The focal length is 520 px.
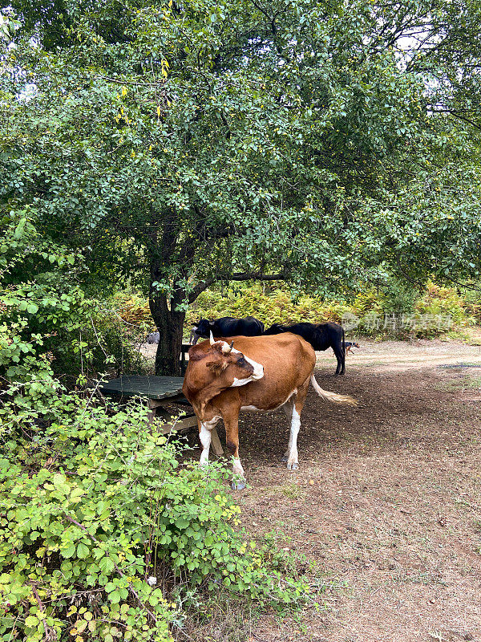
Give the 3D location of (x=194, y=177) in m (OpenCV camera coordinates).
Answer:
(-0.50, -1.57, 5.69)

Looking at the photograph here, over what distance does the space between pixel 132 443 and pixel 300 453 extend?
12.5ft

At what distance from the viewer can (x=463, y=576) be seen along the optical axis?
13.1ft

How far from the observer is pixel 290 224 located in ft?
20.7

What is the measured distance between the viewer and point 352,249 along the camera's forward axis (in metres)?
6.47

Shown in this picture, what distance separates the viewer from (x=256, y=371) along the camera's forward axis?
5.80 m

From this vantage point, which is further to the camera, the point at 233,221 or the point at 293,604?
the point at 233,221

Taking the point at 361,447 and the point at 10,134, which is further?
the point at 361,447

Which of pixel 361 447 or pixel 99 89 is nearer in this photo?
pixel 99 89

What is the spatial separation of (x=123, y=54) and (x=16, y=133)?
7.96 feet

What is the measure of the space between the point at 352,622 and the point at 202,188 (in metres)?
4.30

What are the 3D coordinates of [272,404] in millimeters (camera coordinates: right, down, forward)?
(384, 1015, 6301)

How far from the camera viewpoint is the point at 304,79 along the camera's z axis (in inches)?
263

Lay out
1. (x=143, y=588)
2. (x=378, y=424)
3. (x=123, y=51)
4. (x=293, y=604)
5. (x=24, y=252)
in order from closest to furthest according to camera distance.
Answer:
(x=143, y=588) < (x=293, y=604) < (x=24, y=252) < (x=123, y=51) < (x=378, y=424)

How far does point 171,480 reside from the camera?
3301 mm

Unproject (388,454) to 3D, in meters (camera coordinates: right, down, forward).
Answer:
(1.96, 1.76, 6.88)

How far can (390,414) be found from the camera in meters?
9.05

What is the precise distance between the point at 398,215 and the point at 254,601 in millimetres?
4538

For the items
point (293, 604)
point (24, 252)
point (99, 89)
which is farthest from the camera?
point (99, 89)

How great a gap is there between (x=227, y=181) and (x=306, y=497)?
356 centimetres

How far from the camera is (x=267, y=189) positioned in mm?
6422

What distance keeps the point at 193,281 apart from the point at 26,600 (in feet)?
14.2

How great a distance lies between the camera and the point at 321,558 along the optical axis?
4.27 meters
